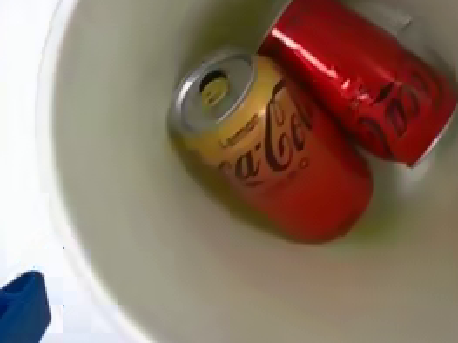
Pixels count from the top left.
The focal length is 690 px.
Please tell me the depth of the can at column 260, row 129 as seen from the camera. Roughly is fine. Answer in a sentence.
Measured from the camera, the can at column 260, row 129 is 35 cm away.
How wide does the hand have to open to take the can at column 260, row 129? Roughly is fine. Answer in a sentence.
The estimated width of the can at column 260, row 129 is 6 cm.
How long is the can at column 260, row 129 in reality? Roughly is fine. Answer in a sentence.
The overall length of the can at column 260, row 129 works out to 12 cm.
